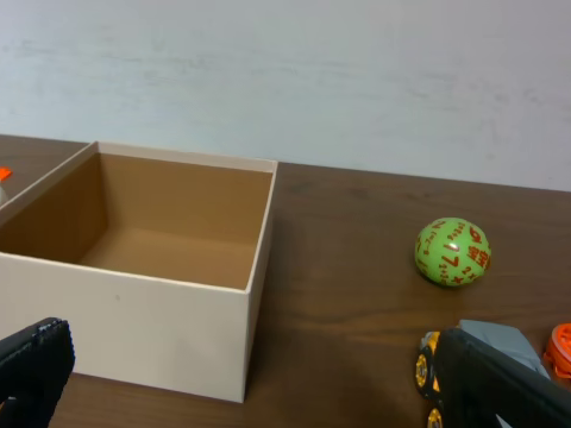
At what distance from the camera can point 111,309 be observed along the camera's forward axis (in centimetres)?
22.0

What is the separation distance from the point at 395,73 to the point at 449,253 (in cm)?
28.0

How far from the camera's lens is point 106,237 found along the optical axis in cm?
39.6

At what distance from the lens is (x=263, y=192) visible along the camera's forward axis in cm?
37.5

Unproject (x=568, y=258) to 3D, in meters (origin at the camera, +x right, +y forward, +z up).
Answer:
(0.315, 0.460, -0.050)

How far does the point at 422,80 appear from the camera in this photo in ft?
1.744

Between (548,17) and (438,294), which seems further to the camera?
(548,17)

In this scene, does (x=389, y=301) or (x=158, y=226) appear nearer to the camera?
(x=389, y=301)

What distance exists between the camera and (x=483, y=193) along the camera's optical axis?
1.933 ft

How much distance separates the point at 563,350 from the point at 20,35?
2.403ft

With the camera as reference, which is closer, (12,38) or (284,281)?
(284,281)

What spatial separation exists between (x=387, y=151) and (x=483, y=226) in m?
0.167

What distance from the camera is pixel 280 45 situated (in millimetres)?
516

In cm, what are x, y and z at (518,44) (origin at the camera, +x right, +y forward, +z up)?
(28.9, 50.5, 21.2)

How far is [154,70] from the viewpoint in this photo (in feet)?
1.777

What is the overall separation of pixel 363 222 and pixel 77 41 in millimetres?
472

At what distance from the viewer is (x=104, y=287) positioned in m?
0.211
